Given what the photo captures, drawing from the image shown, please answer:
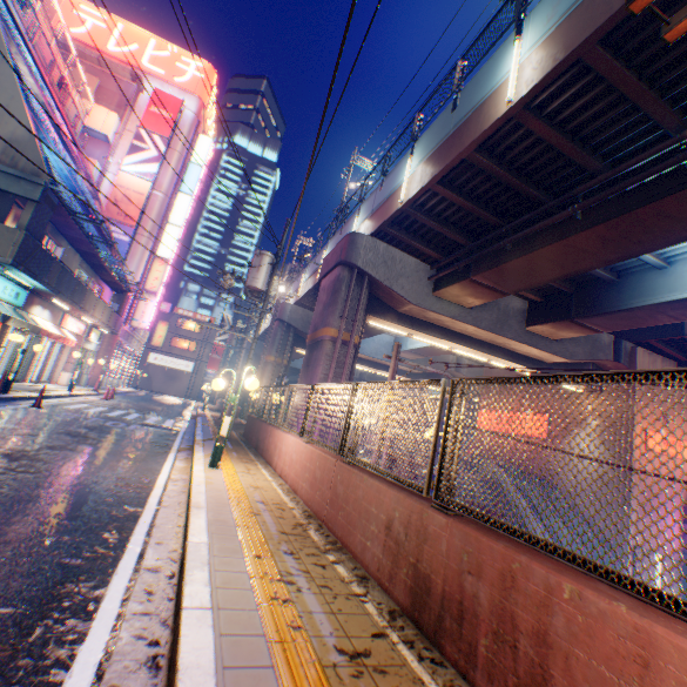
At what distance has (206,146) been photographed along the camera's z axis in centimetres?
3820

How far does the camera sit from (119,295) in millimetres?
29201

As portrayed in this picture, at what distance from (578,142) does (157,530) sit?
11.9 meters

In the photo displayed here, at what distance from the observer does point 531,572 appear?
249 cm

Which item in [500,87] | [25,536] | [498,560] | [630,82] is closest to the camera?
[498,560]

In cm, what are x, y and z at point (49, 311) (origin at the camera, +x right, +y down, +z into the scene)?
(-1448, -161, 1900)

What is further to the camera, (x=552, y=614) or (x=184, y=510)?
(x=184, y=510)

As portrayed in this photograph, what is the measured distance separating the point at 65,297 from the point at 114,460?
1290 centimetres

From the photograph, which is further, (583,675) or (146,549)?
(146,549)

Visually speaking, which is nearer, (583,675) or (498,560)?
(583,675)

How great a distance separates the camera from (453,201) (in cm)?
1214

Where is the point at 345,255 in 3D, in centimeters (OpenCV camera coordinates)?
(12, -369, 1549)

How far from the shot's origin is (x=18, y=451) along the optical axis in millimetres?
7325

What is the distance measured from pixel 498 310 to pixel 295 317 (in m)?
15.6

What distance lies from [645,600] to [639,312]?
1561cm

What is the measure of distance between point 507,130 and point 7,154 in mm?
15892

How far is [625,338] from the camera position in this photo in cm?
2113

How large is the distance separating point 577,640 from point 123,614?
128 inches

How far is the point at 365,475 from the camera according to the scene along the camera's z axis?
200 inches

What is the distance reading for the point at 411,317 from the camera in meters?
17.6

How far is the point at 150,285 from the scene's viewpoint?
35.1 m

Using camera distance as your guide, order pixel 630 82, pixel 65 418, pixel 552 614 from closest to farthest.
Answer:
pixel 552 614
pixel 630 82
pixel 65 418

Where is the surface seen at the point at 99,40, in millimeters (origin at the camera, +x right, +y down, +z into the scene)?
(-22113, -27561, 34021)
